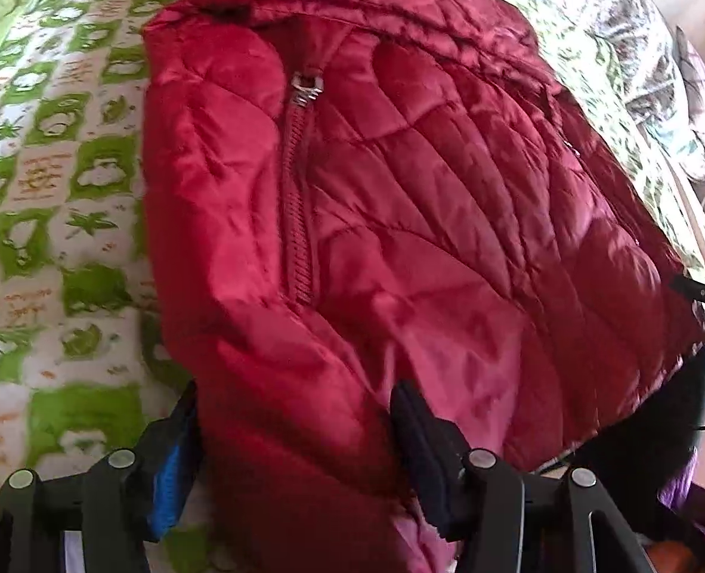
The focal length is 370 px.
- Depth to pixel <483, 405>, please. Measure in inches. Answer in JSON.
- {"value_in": 6.1}
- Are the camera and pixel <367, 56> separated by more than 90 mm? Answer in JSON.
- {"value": true}
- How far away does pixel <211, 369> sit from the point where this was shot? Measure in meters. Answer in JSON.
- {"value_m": 0.096}
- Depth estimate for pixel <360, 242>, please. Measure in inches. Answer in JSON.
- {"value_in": 6.9}
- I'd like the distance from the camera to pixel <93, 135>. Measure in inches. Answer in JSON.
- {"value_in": 6.6}
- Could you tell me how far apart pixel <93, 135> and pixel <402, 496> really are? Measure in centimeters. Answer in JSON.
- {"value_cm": 23.8}
